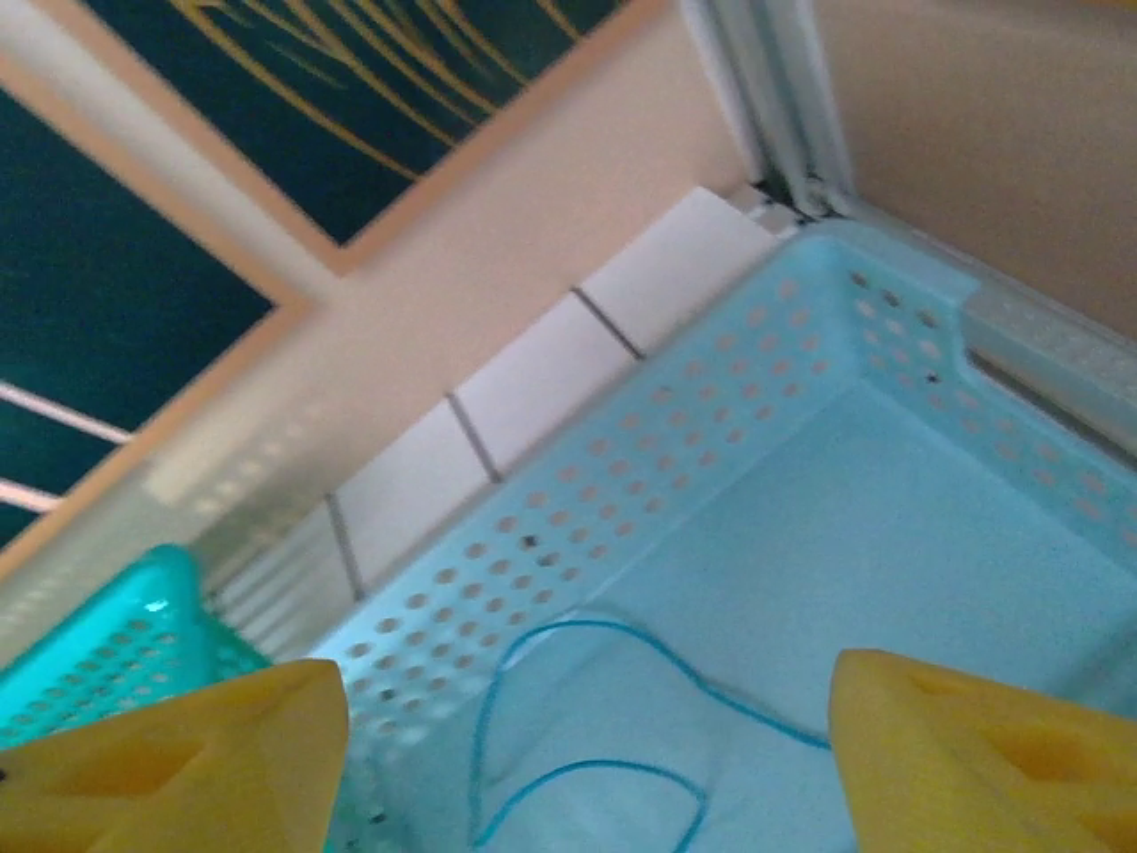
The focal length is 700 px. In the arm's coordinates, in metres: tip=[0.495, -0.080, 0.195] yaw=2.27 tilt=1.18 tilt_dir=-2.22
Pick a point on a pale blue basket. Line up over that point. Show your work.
Pale blue basket: pixel (835, 356)
Where the gripper would land: (858, 848)
Error right in the picture ≈ 0.039 m, after correcting for the viewing angle (in raw pixels, the point is left of the landing spot)
Error up in the picture ≈ 0.167 m
Picture right, in the arm's axes = (cos(yaw), sin(yaw)) = (cos(2.27), sin(2.27)) = (-0.644, 0.765)
Picture up, in the arm's axes = (-sin(yaw), cos(yaw)) = (-0.765, -0.644)
Move = error right * picture right + error up * picture up = 0.039 * (-0.644, 0.765) + 0.167 * (-0.765, -0.644) = (-0.153, -0.078) m
Target = tip + move = (0.495, -0.080) + (-0.153, -0.078) = (0.342, -0.158) m
Distance to move = sqrt((-0.153)^2 + (-0.078)^2) = 0.172 m
Lined up already (within 0.02 m)? 0.172 >= 0.02, so no
